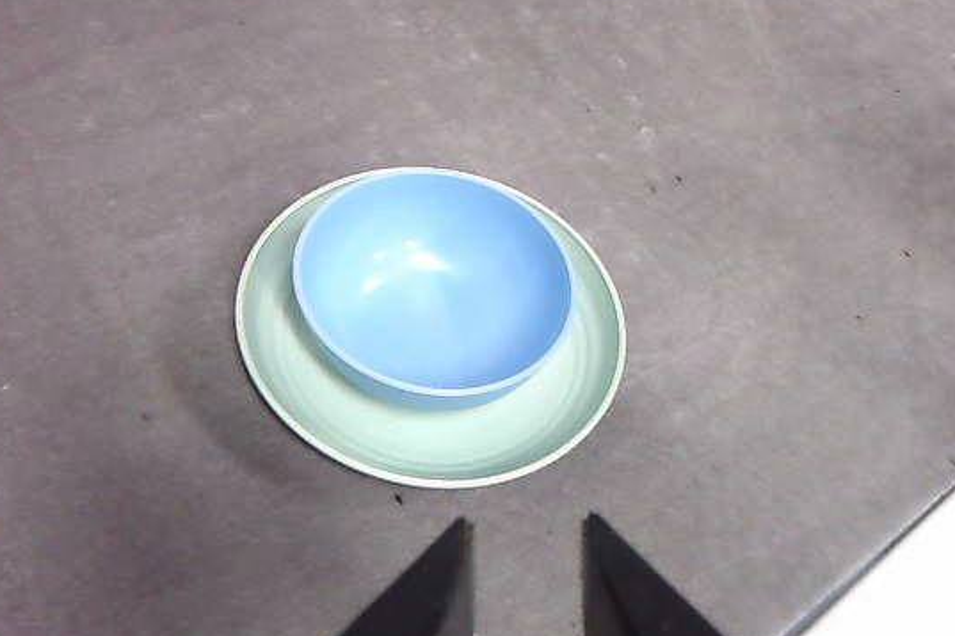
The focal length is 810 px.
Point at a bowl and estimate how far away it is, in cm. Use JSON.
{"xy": [431, 281], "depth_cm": 44.6}
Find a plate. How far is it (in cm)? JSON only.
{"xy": [552, 411], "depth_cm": 41.2}
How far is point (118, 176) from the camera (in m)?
0.452
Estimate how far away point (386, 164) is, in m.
0.502
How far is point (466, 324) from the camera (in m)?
0.437
